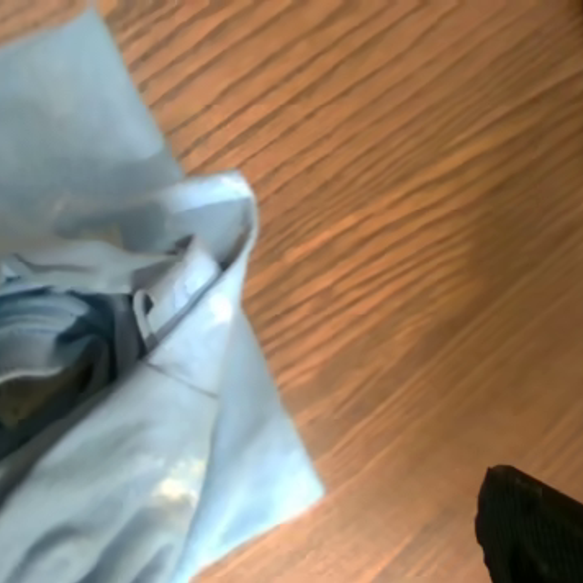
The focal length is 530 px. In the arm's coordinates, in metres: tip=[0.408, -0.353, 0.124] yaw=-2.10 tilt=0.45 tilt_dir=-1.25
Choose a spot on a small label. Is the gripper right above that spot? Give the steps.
Small label: pixel (172, 293)
Where the gripper would land: (154, 378)
Error right in the image ≈ 0.005 m
Error up in the image ≈ 0.026 m
Image right, in the arm's axes = (cos(yaw), sin(yaw)) = (cos(-2.10), sin(-2.10)) = (-0.505, -0.863)
Image up, in the arm's axes = (-sin(yaw), cos(yaw)) = (0.863, -0.505)
Move = error right × image right + error up × image up = 0.005 × (-0.505, -0.863) + 0.026 × (0.863, -0.505) = (0.020, -0.017) m
New position = tip + move = (0.408, -0.353) + (0.020, -0.017) = (0.428, -0.370) m
Length of the move = √(0.020² + (-0.017)²) = 0.026 m
Lined up (within 0.02 m)? 0.026 ≥ 0.02, so no
